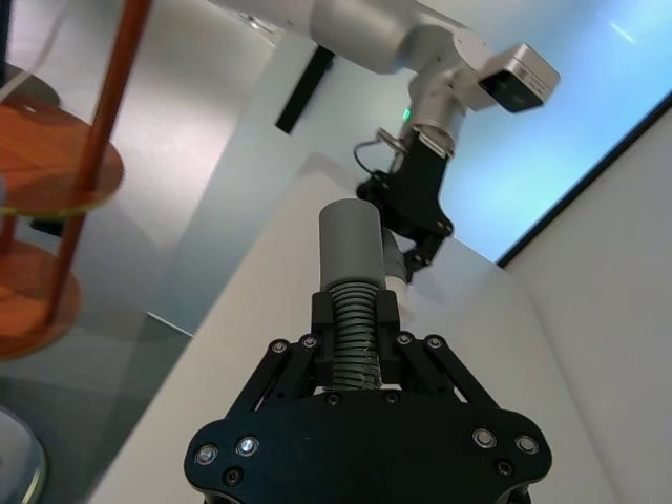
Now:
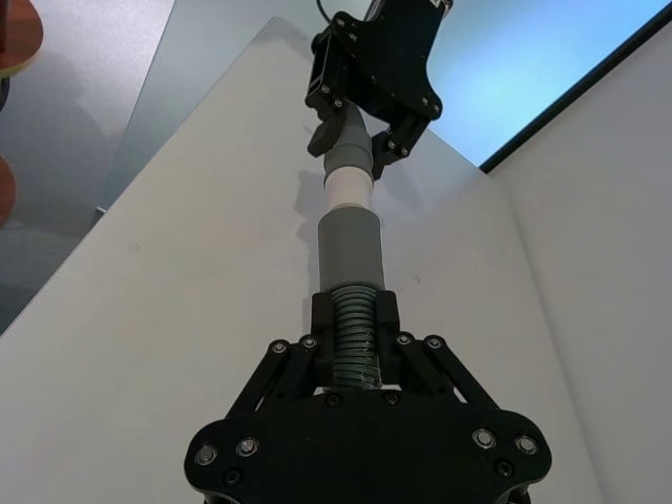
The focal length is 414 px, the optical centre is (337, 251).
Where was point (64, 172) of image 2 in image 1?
[121, 282]
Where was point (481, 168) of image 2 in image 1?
[497, 264]
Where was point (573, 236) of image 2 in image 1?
[591, 323]
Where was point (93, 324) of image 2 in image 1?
[208, 402]
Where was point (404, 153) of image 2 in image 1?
[427, 263]
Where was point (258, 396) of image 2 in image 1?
on the gripper
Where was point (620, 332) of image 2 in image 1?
[650, 414]
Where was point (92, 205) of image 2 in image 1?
[143, 310]
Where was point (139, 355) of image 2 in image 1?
hidden
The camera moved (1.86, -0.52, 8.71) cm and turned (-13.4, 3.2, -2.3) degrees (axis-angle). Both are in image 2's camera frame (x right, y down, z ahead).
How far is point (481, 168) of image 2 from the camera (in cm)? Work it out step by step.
Match in image 1: (497, 264)
Lens distortion: small
With the camera's turn undone = (497, 264) rotated by (13.4, -3.2, 2.3) degrees = (475, 173)
Parallax in x = 475 - 481 = -6 px, too small to triangulate
Estimated depth ≈ 97.8 cm
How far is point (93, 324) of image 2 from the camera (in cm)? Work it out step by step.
Match in image 1: (208, 402)
Lens distortion: small
With the camera's turn undone = (208, 402) rotated by (13.4, -3.2, 2.3) degrees = (186, 296)
Parallax in x = 186 - 93 = 93 px
Pixels from centre = 186 - 337 = -151 px
Depth = (focal length * move right - pixels from centre * move ahead) / parallax = (414 * 1.86 - (-151) * 8.71) / 93 = (770.04 - (-1315.21)) / 93 = 2085.25 / 93 = 22.4 cm
